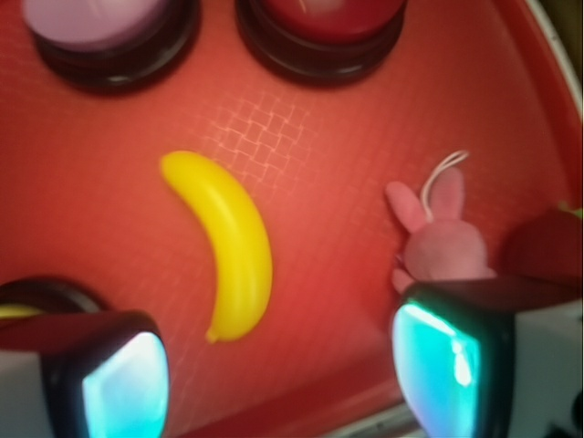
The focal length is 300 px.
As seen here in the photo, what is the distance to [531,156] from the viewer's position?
6.40 inches

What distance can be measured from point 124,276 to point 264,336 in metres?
0.074

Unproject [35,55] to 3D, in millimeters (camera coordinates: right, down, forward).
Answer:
(-125, -87, 140)

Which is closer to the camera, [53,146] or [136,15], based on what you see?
[136,15]

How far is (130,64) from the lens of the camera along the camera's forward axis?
131 millimetres

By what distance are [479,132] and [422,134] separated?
0.115 feet

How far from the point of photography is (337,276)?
0.151m

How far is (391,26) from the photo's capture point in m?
0.136

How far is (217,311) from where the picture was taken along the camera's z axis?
133 millimetres

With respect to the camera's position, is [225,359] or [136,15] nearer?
[136,15]

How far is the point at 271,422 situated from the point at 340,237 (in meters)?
0.096

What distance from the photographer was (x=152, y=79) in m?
0.144

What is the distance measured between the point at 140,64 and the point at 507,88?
199mm

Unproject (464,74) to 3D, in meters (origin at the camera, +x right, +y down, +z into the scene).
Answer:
(0.104, -0.083, 0.160)

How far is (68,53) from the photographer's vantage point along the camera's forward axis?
0.120 m

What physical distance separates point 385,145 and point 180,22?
0.380 feet

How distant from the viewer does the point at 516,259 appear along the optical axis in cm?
14.6

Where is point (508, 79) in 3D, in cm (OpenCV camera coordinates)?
(13.5, -8.4, 16.3)

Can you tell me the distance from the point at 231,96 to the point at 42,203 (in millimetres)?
106

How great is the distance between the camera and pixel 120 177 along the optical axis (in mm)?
143
